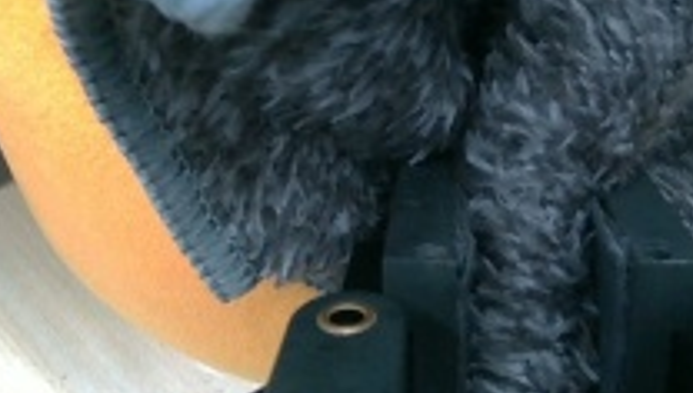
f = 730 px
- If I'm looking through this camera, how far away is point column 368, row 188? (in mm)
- 96 mm
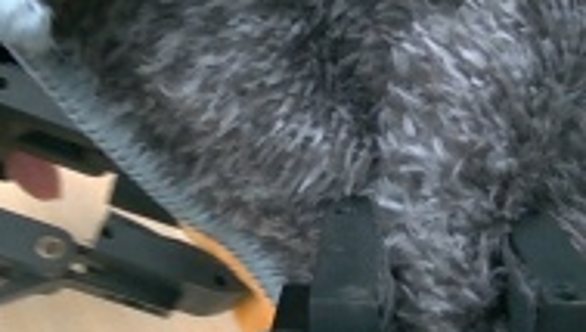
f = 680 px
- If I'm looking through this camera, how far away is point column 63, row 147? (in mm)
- 186 mm
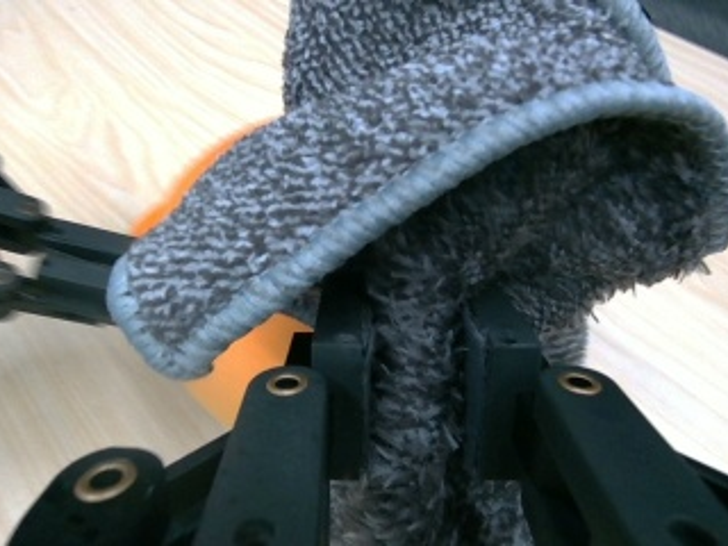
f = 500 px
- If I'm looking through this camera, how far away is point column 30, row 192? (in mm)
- 301 mm
